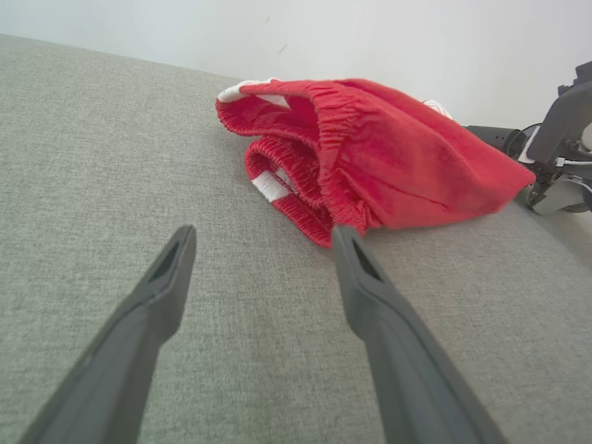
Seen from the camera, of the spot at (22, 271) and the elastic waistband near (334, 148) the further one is the elastic waistband near (334, 148).
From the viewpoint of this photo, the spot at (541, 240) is 0.264 m away.
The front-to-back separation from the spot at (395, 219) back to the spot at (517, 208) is 0.112 m.
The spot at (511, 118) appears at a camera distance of 0.654 m.
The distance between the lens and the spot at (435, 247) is 0.208 m.
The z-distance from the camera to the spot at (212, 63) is 0.452 m.
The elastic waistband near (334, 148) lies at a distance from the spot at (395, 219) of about 0.055 m.
